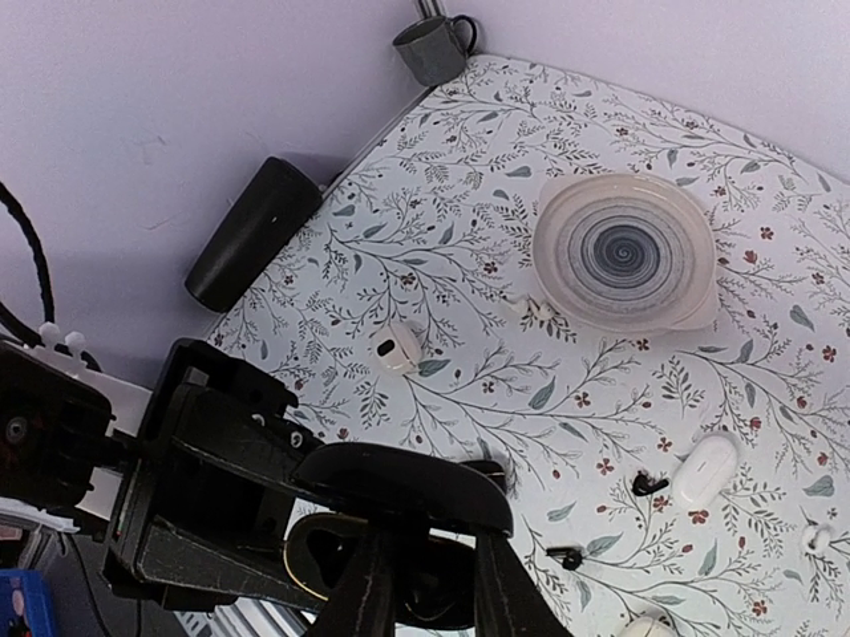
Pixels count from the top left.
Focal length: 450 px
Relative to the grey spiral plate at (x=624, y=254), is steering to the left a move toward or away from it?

away from

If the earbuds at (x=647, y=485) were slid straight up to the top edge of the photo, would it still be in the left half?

no

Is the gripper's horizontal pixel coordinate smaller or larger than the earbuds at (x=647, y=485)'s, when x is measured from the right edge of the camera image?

larger

